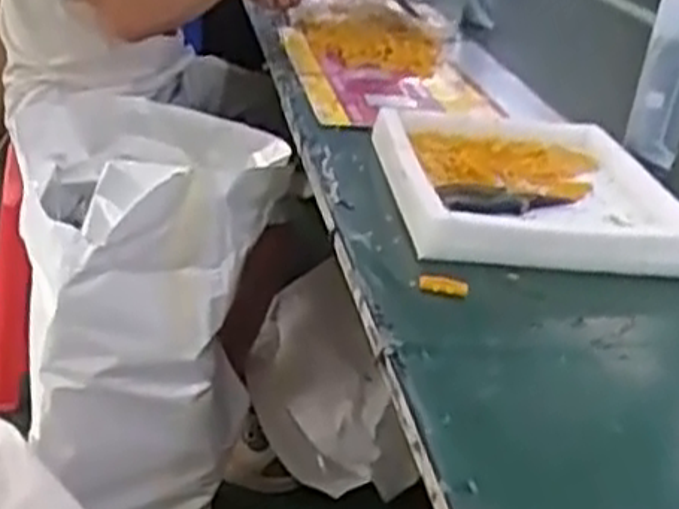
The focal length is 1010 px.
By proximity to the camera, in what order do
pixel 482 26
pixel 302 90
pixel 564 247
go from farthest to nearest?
1. pixel 482 26
2. pixel 302 90
3. pixel 564 247

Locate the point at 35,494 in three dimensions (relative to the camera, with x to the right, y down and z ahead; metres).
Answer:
(-0.397, 0.314, 1.295)

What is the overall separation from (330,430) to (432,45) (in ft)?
2.585

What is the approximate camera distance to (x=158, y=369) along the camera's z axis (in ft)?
4.388

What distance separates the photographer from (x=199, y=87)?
6.863 ft

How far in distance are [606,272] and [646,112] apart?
18.69 inches

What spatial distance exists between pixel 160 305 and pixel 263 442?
62.2 centimetres

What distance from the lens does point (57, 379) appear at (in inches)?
52.02

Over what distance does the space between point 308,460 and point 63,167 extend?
0.707 meters

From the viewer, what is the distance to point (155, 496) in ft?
4.731

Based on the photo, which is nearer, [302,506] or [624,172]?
[624,172]

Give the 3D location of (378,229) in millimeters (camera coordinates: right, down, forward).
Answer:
(40, -26, 1043)

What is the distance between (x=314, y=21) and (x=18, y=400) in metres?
0.980

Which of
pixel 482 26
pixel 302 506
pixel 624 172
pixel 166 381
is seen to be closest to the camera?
pixel 624 172

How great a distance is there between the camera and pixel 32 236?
1357 mm

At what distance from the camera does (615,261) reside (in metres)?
1.031

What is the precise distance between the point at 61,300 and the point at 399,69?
30.88 inches

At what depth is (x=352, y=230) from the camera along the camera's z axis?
105.9cm

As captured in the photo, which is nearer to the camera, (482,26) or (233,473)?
(233,473)

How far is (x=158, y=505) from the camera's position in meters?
1.447

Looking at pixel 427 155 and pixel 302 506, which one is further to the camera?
pixel 302 506

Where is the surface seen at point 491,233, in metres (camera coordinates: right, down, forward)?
(0.151, -0.021, 1.018)

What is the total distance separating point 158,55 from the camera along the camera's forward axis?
1.894 m
